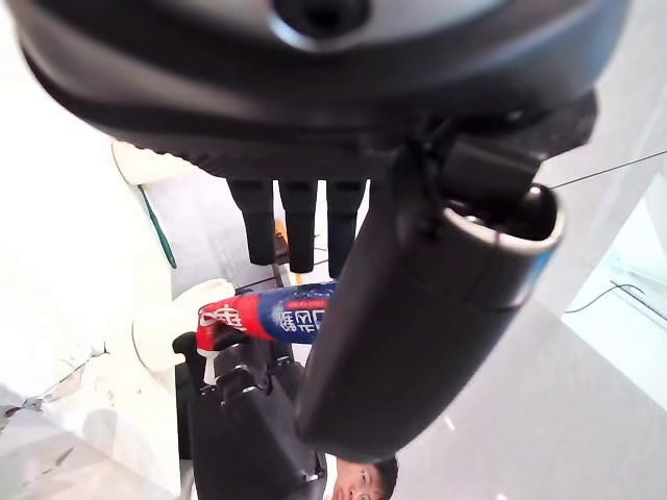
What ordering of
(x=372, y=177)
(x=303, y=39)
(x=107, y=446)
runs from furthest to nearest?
1. (x=107, y=446)
2. (x=372, y=177)
3. (x=303, y=39)

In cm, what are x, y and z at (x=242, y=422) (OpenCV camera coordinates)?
(-5.0, 8.9, 17.1)

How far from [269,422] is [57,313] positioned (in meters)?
0.164

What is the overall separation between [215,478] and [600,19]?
0.229 meters

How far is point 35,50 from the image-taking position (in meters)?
0.045

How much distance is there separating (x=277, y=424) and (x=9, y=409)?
0.464ft

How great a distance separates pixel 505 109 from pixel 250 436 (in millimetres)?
184

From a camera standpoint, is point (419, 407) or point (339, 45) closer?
point (339, 45)

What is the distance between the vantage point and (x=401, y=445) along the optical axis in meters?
0.081

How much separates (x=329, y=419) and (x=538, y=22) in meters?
0.089

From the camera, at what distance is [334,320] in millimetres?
78

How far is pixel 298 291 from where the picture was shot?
0.559 ft

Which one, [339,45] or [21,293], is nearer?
[339,45]

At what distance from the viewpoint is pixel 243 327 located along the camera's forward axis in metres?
0.183

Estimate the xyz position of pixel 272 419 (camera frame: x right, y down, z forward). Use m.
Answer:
(-0.034, 0.087, 0.171)

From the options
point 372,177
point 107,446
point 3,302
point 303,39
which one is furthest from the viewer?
point 107,446

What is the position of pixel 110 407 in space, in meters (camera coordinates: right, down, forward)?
(-0.175, 0.116, 0.244)

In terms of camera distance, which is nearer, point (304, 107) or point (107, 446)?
point (304, 107)

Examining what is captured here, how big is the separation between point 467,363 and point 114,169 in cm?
57.4

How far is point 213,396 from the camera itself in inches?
7.12

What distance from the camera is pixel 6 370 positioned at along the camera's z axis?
0.512 feet

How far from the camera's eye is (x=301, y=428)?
9.5 cm

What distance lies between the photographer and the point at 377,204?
0.063 meters
